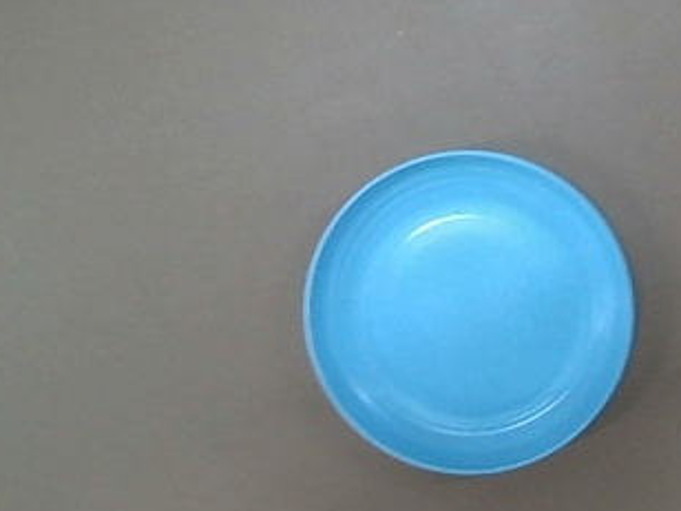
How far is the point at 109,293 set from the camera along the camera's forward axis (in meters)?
0.58

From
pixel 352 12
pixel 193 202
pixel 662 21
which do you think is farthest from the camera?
pixel 193 202

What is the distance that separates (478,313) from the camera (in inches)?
20.77

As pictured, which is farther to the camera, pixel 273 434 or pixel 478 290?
pixel 273 434

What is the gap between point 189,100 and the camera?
557 millimetres

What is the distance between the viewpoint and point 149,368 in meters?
0.58

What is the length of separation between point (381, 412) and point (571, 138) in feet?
0.68

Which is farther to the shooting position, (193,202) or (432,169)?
(193,202)

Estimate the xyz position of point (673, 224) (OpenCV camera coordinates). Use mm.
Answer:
(204, -19, 503)

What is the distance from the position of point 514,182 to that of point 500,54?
79 mm

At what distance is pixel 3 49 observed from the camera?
578mm

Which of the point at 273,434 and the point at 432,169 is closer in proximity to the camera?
the point at 432,169

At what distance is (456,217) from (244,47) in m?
0.17

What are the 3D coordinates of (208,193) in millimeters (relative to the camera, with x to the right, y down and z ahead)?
(-81, -39, 562)

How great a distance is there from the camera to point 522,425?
52.5cm

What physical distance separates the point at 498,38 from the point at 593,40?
58mm

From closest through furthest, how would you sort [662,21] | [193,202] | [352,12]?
[662,21] < [352,12] < [193,202]

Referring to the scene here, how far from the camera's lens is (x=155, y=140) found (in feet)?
1.85

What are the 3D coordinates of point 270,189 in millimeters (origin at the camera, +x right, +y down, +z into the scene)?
(-42, -42, 553)

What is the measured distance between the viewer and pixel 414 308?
53.6cm

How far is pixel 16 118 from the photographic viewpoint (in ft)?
1.91

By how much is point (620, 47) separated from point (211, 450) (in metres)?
0.37

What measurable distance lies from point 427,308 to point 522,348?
64 millimetres
